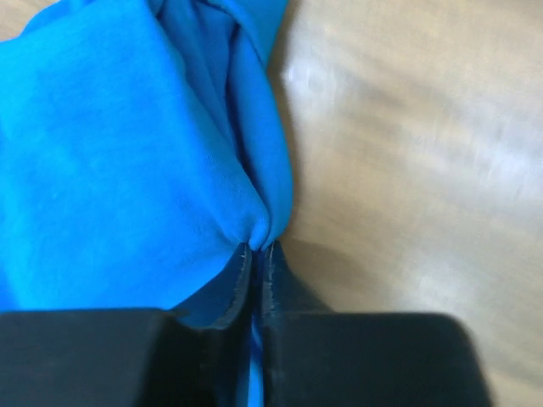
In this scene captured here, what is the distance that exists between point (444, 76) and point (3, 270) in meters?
0.212

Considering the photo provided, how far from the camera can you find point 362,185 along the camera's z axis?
0.442ft

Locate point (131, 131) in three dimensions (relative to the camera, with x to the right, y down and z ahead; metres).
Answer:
(-0.058, -0.031, 0.136)

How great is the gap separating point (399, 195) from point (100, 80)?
127mm

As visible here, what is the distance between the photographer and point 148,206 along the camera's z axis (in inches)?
5.54

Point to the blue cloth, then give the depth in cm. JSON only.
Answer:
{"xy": [120, 162], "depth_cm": 14.0}

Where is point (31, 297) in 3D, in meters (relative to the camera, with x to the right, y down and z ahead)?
(-0.116, 0.044, 0.159)

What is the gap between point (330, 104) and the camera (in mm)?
130

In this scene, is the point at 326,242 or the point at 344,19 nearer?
the point at 344,19

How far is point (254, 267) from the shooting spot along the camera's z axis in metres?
0.112

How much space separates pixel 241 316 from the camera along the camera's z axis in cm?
7.0

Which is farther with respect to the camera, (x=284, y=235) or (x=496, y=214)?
(x=284, y=235)

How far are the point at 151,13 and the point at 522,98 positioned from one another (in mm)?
134

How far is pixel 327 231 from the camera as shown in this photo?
0.473ft

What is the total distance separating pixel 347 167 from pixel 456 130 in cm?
4.1

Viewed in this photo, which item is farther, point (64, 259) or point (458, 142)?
point (64, 259)

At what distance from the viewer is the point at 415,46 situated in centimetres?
11.6

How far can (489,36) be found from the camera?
0.110 metres
